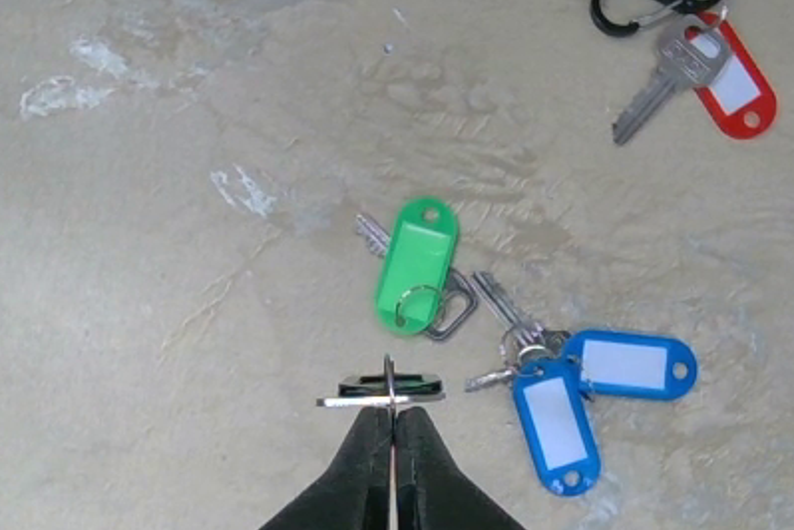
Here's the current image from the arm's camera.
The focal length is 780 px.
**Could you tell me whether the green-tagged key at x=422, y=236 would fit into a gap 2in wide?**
yes

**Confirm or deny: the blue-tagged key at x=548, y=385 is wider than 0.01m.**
yes

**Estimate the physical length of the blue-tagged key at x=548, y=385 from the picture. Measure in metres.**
Looks like 0.049m.

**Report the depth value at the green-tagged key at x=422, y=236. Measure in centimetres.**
27.3cm from the camera.

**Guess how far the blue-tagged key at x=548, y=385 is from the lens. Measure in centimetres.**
Looks like 27.0cm.

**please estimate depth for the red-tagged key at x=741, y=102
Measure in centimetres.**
27.7cm or so.

